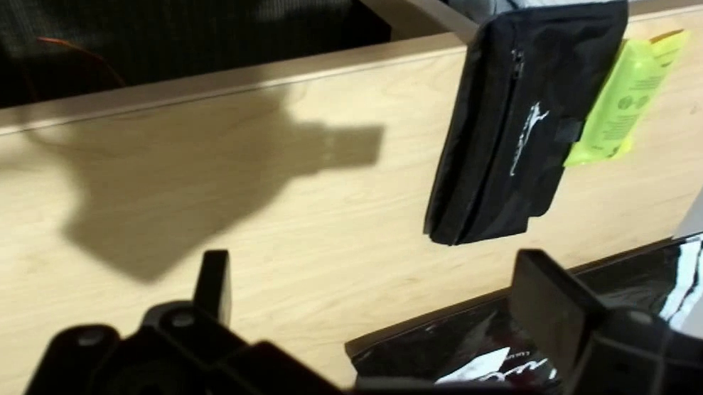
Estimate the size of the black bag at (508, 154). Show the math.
Physical size ≈ 16.5 cm
Edge pixels: (480, 239), (557, 6)
Size in pixels = √((557 − 480)² + (239 − 6)²) = 245 px
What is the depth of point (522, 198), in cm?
38.0
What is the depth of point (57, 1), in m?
0.949
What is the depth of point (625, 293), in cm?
51.0
